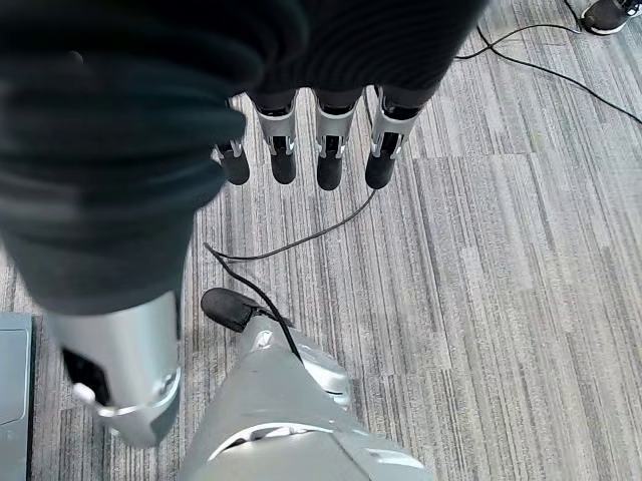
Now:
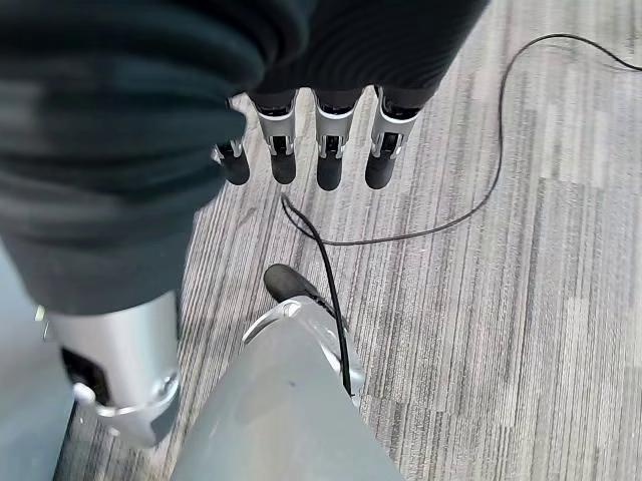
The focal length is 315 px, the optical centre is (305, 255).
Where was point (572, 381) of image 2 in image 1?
[484, 314]
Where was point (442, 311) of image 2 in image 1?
[369, 287]
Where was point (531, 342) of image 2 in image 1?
[444, 292]
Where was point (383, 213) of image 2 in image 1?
[298, 217]
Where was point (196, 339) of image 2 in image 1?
hidden
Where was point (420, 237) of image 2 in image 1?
[334, 230]
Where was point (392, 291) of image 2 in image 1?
[323, 282]
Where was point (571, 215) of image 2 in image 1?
[444, 183]
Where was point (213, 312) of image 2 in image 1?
hidden
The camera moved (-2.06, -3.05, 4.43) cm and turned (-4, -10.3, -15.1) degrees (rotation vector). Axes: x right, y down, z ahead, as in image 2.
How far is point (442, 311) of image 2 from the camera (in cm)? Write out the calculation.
In image 1: (369, 287)
Lens distortion: small
With the camera's turn undone = (369, 287) rotated by (4, 10.3, 15.1) degrees = (421, 290)
Parallax in x = 421 - 442 = -21 px
Pixels from centre = 421 - 305 = 116 px
Depth = (focal length * move right - pixels from centre * move ahead) / parallax = (315 * (-2.06) - 116 * 4.43) / (-21) = (-648.9 - 513.88) / (-21) = -1162.78 / (-21) = 55.4 cm
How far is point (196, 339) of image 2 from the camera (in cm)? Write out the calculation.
In image 1: hidden, so can't triangulate
Depth ≈ 56.7 cm
